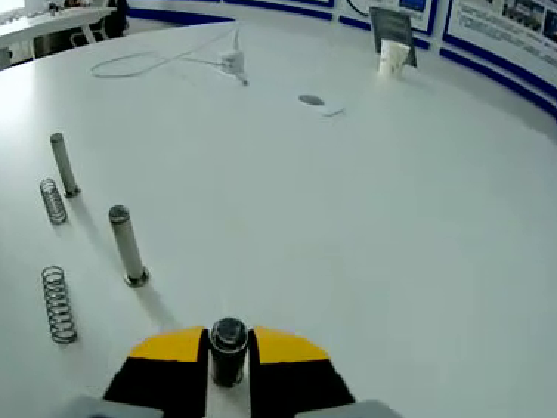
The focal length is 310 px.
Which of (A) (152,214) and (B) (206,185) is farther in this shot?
(B) (206,185)

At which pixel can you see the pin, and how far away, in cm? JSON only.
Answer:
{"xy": [228, 333], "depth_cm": 11.6}

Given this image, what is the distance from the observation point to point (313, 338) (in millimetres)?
172

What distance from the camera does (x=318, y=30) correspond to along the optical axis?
2.108m

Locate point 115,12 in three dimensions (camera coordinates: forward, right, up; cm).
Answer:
(193.5, -129.8, 162.7)

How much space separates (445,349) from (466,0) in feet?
6.703

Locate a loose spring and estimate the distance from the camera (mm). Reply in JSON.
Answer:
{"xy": [59, 303], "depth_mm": 153}

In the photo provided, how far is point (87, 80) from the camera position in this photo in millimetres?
441

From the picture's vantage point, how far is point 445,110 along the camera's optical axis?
541mm

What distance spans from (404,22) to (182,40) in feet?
3.512

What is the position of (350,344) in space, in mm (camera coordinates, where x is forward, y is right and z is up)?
(171, 45, -81)

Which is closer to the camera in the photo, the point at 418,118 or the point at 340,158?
the point at 340,158

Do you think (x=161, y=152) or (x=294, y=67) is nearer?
(x=161, y=152)

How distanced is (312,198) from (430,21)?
1.980m

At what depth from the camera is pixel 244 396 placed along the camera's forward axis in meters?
0.140

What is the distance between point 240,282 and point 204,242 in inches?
1.64

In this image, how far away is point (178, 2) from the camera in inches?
112.60

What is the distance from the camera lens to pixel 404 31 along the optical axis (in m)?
1.178

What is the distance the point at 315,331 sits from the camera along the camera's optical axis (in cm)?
17.6
